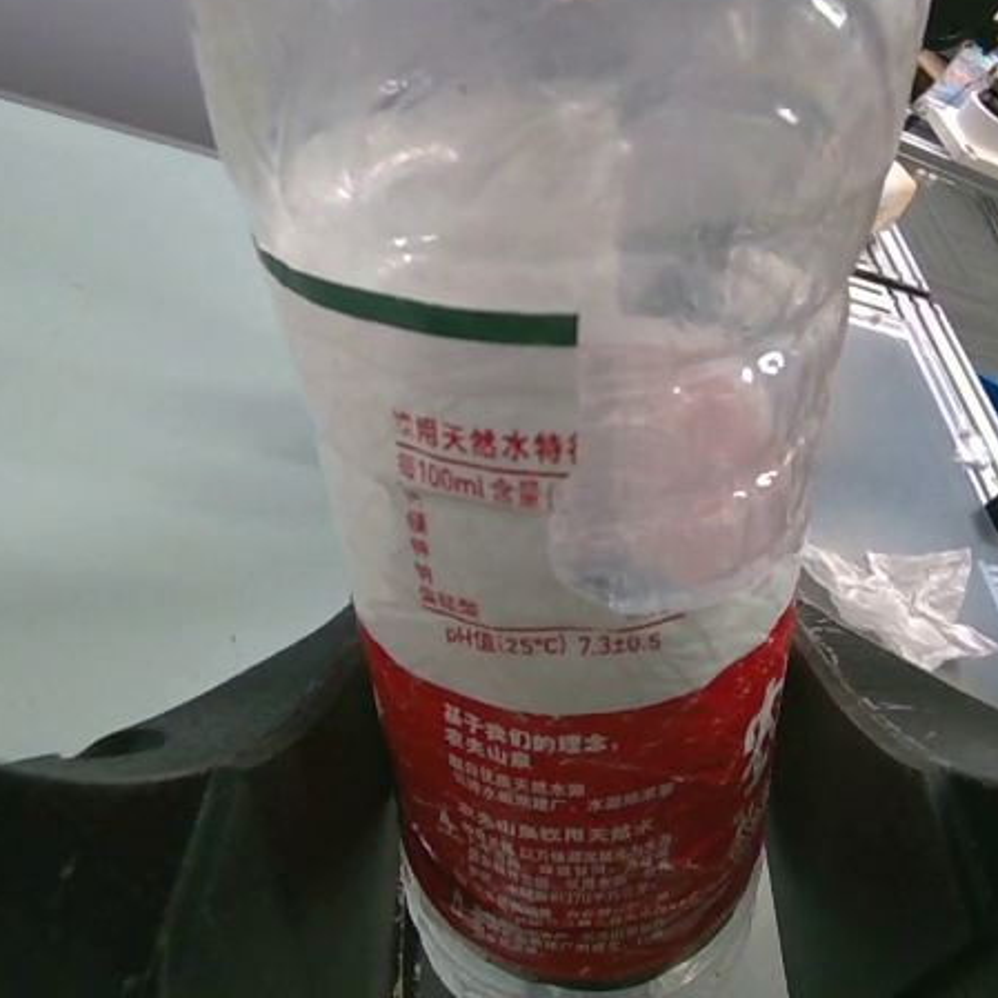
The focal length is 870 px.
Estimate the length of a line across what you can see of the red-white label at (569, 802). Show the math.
True size ≈ 4.4 cm
Edge pixels: (402, 810), (766, 793)
Size in pixels = √((766 − 402)² + (810 − 793)²) = 364 px
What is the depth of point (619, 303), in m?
0.065
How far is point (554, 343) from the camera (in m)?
0.066
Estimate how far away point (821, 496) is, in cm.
68.2
